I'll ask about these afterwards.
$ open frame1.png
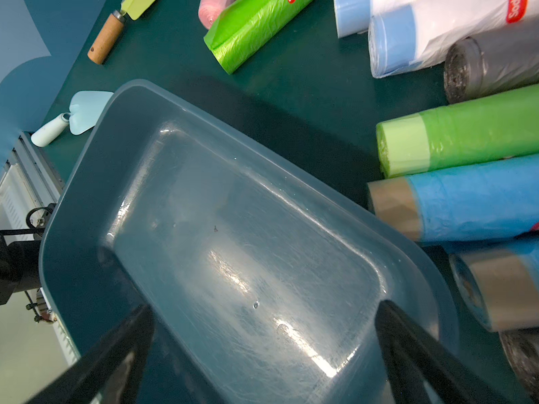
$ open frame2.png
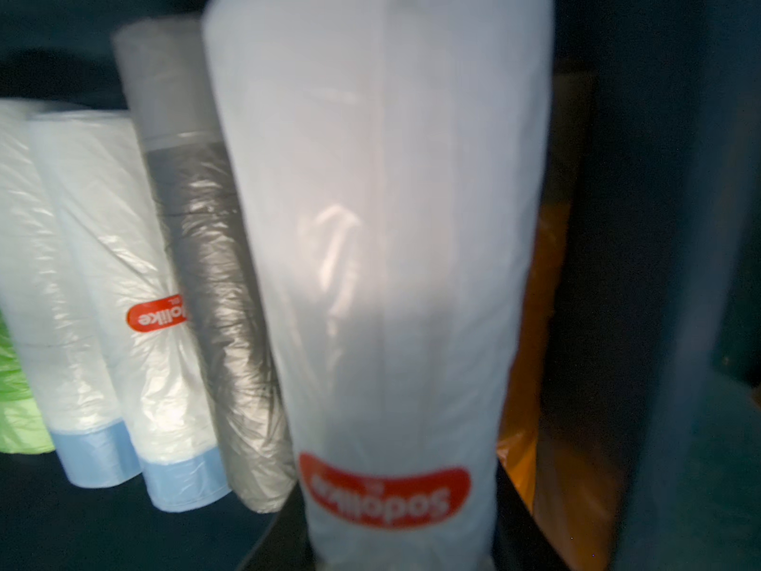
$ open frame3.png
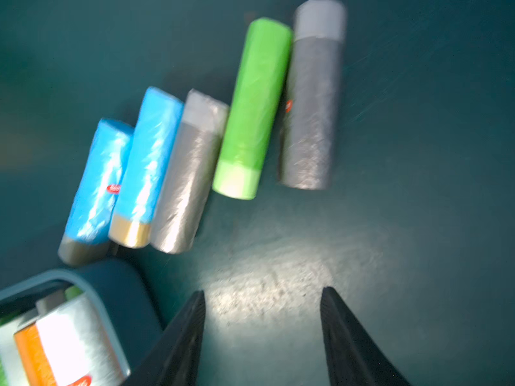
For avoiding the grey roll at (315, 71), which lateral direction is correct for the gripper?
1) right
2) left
2

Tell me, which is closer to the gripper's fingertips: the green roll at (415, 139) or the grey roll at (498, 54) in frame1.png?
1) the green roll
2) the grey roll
1

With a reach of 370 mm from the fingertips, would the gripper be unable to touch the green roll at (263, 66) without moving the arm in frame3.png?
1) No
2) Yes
1

